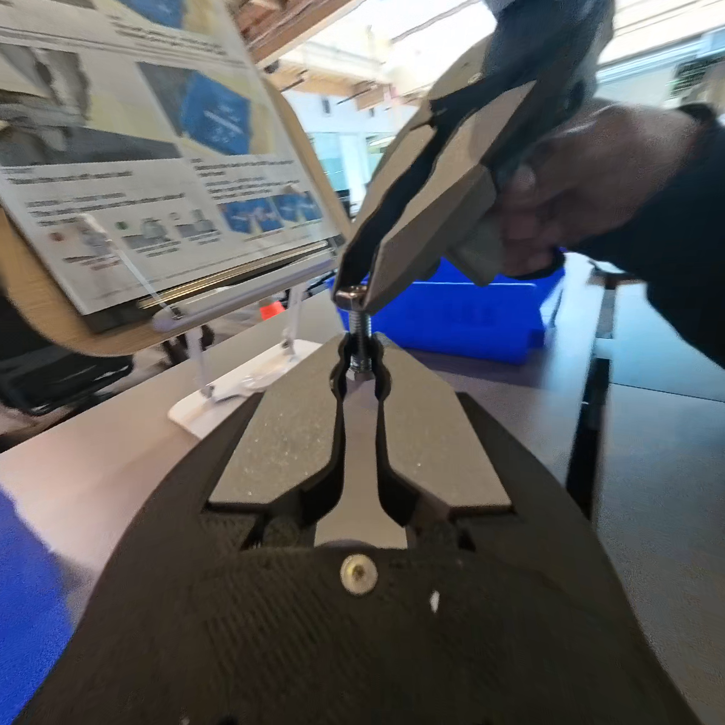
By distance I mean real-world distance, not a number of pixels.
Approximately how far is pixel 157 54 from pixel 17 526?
417mm

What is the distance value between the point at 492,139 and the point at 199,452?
0.448ft

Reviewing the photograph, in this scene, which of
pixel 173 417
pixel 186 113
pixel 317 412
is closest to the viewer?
pixel 317 412

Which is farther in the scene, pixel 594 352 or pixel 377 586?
pixel 594 352

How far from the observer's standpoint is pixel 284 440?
7.9 centimetres

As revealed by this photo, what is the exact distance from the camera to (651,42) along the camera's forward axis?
14.092 ft

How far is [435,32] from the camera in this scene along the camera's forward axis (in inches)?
195.10

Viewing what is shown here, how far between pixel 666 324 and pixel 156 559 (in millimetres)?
536

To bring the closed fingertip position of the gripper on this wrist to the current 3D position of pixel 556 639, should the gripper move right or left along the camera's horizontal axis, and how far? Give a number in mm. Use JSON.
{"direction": "right", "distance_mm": 28}

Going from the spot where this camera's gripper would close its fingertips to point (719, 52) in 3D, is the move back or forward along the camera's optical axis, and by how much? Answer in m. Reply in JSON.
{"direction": "forward", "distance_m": 4.153}

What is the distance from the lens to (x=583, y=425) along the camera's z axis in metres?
0.272

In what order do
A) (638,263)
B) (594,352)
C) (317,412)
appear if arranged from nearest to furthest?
1. (317,412)
2. (638,263)
3. (594,352)

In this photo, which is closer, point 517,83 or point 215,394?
point 517,83

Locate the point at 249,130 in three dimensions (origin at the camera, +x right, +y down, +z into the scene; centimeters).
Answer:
(-12.4, -25.6, 33.6)

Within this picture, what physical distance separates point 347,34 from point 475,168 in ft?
22.675

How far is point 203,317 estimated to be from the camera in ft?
0.891

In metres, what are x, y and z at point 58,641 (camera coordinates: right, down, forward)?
(-0.189, 0.173, 0.189)

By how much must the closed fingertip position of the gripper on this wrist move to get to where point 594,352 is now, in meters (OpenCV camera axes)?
(0.273, 0.003, 0.205)

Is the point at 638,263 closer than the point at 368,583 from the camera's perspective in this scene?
No

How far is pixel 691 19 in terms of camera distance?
13.549 feet

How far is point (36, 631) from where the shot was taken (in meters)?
0.194

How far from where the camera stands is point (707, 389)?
0.911 ft

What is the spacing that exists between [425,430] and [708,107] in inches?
9.96

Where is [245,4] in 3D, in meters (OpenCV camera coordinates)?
(-1.430, -4.384, 3.723)

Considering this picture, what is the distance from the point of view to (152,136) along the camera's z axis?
0.886 ft

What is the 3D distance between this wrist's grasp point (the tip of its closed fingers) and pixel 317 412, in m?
0.072

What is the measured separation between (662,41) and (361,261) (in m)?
7.385
